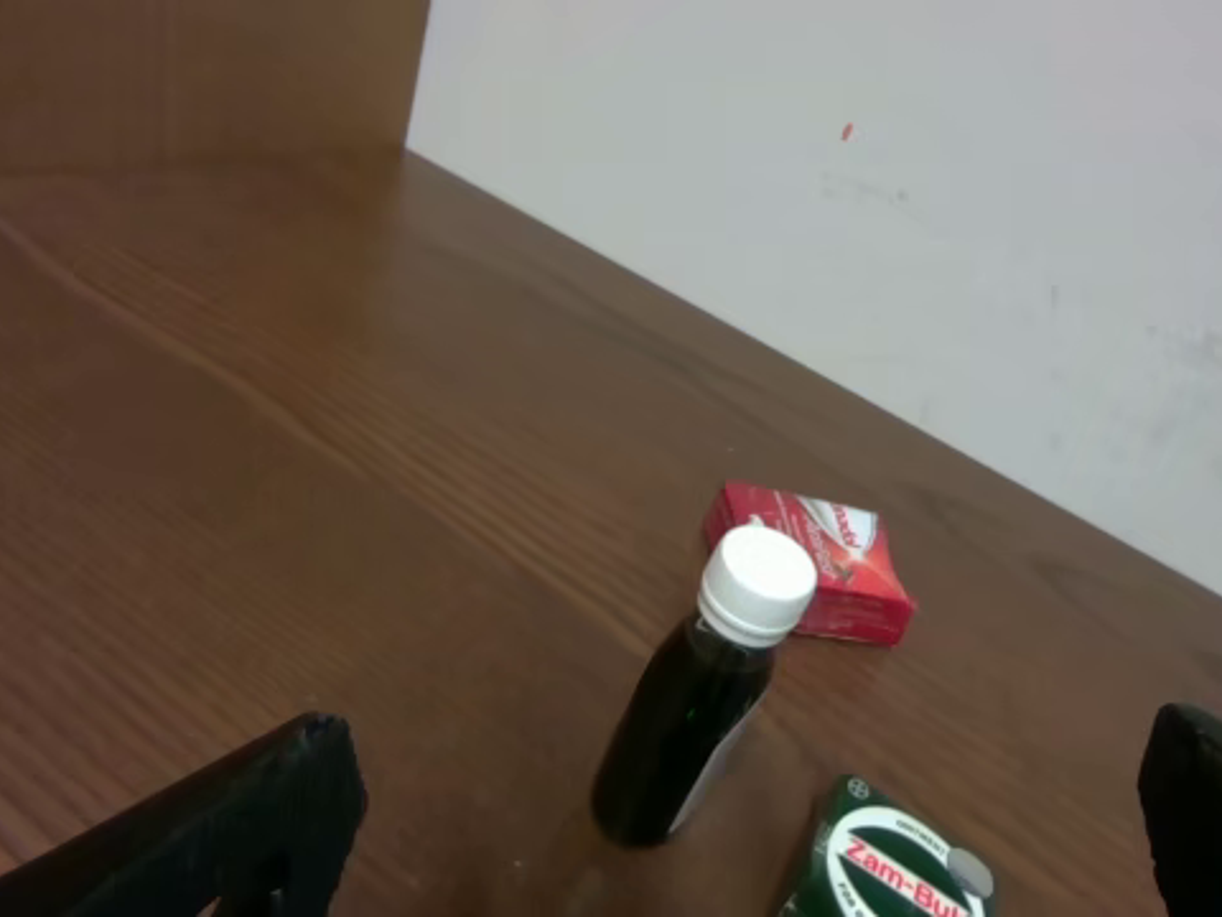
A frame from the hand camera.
Question: How broad is the dark bottle at (706, 678) (centimeters)?
Answer: ~3.2 cm.

Question: The dark bottle at (706, 678) is how far from the white cap at (757, 589) (centimeters)?
Answer: ~3.2 cm.

Question: Width of the white cap at (757, 589) please. In centimeters, please.
Answer: ~2.9 cm.

